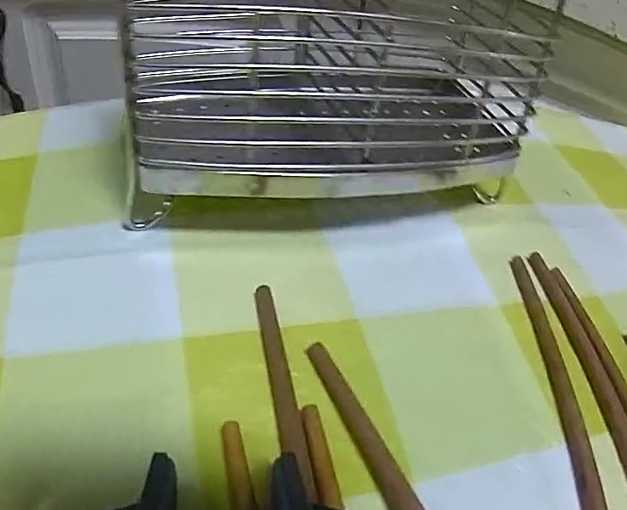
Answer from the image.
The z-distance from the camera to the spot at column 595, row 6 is 32.6 centimetres.
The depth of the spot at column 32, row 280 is 16.0 centimetres.
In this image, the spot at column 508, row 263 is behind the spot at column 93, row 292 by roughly 4.3 centimetres.
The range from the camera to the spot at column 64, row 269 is 16.6 centimetres.
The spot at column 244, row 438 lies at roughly 13.2 centimetres from the camera.
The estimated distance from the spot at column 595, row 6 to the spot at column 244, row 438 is 39.2 centimetres.
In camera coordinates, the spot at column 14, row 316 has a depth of 14.8 centimetres.
